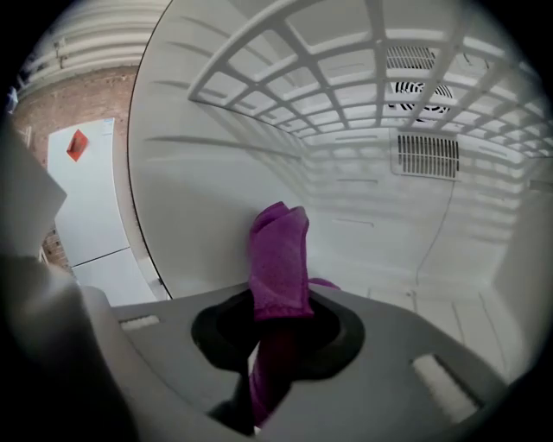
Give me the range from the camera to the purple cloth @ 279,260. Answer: Roughly 3.3 in
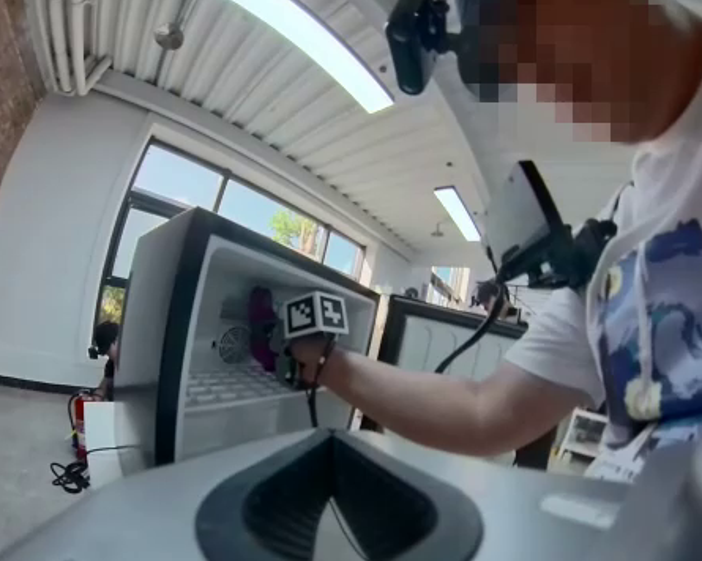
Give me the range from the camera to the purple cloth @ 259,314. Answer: Roughly 17.0 in
